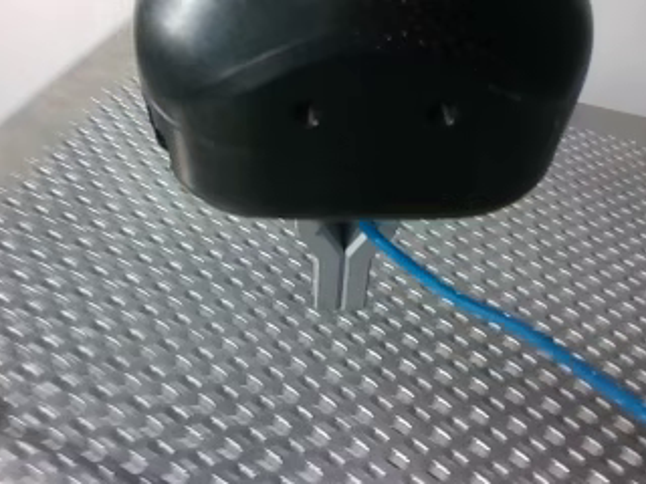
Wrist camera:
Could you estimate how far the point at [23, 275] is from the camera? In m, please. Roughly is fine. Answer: 0.36 m
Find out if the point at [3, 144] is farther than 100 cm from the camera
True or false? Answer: false
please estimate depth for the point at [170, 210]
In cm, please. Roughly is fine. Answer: 42 cm
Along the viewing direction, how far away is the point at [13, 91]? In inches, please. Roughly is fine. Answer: 53 in
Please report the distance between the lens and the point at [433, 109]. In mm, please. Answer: 81 mm
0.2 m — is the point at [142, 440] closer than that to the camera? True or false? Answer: false
